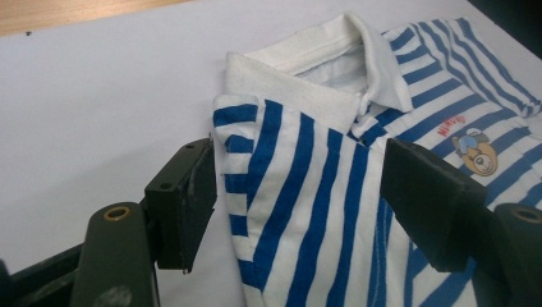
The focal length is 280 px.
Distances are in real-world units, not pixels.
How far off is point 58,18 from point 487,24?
397 millimetres

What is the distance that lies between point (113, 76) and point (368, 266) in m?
0.168

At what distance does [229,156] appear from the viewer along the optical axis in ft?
0.443

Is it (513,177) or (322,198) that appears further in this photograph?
(513,177)

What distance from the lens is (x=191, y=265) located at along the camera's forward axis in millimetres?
75

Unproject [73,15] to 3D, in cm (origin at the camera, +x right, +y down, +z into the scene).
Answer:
(-13.9, -9.7, 19.4)

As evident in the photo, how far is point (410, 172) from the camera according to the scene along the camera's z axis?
0.284ft

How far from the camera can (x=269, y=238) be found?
0.415 ft

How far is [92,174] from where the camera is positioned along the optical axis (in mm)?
126

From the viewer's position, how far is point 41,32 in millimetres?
156

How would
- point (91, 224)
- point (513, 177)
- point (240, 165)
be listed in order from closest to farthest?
point (91, 224), point (240, 165), point (513, 177)

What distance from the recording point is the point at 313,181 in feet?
0.472

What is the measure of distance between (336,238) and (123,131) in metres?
0.119

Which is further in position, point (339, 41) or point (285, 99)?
point (339, 41)

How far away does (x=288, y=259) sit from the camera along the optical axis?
0.412 ft

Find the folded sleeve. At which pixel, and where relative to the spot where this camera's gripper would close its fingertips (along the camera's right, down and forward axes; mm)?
(269, 192), offset (-11, 17, 22)

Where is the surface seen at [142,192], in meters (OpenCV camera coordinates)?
(-0.059, 0.018, 0.127)

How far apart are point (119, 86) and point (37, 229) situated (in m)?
0.080
